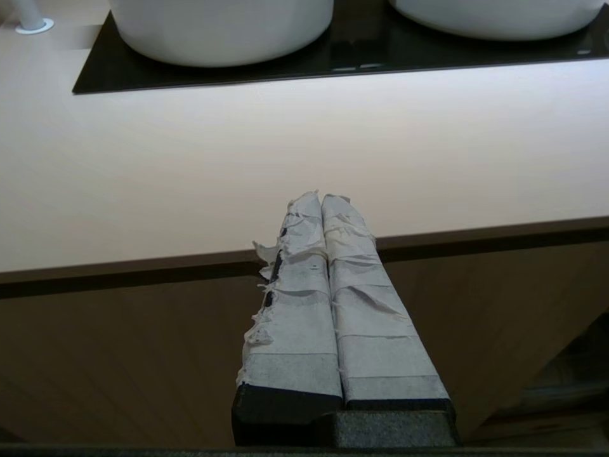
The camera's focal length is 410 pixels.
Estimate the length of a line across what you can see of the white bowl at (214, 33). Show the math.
Real size ~ 26.3 cm
Edge pixels: (120, 33), (321, 33)
Size in the image = 321 - 120 = 201 px
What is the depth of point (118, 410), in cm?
52.4
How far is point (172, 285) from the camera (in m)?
0.339
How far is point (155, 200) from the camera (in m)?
0.364
